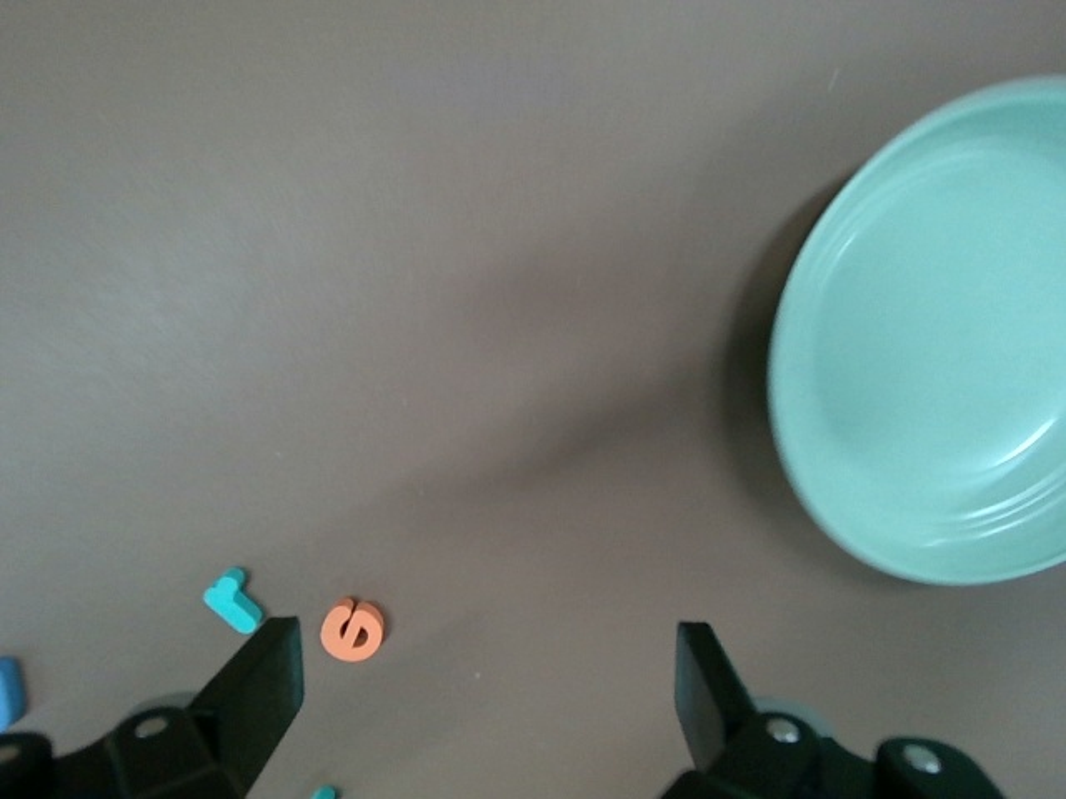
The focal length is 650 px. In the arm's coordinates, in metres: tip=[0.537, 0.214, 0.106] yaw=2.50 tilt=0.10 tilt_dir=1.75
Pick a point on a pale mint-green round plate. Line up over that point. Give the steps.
Pale mint-green round plate: at (920, 342)
Spot straight below the gripper: (489, 495)
Offset right in the picture ≈ 0.184 m
Offset up in the picture ≈ 0.063 m
Picture right, in the arm's axes = (cos(yaw), sin(yaw)) = (cos(2.50), sin(2.50)) = (-0.801, 0.598)
Picture up, in the arm's axes = (-sin(yaw), cos(yaw)) = (-0.598, -0.801)
Move = offset right × picture right + offset up × picture up = 0.184 × (-0.801, 0.598) + 0.063 × (-0.598, -0.801) = (-0.185, 0.060) m
New position = tip + move = (0.537, 0.214) + (-0.185, 0.060) = (0.352, 0.274) m
Length of the move = √((-0.185)² + 0.060²) = 0.194 m
Lined up before the move (within 0.02 m)? 0.194 ≥ 0.02, so no
